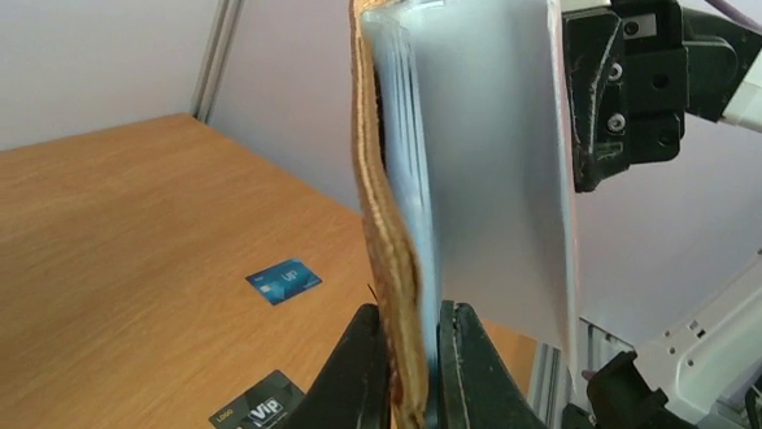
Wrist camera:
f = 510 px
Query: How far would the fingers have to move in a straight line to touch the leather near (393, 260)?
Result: about 2.8 centimetres
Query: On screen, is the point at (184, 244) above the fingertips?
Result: yes
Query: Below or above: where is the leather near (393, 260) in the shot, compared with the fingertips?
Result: above
